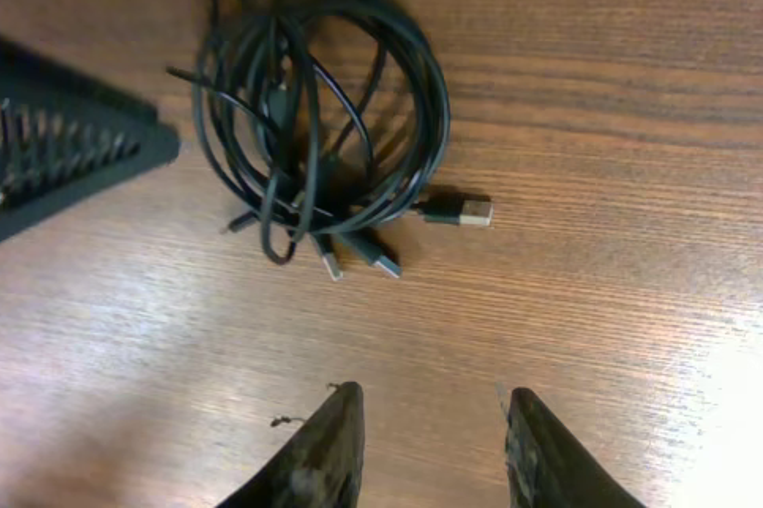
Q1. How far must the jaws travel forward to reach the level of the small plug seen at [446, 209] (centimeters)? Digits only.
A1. 14.2

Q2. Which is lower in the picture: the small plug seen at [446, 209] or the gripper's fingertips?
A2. The gripper's fingertips

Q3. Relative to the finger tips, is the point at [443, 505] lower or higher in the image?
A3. Lower

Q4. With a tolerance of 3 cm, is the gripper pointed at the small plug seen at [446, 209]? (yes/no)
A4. Yes

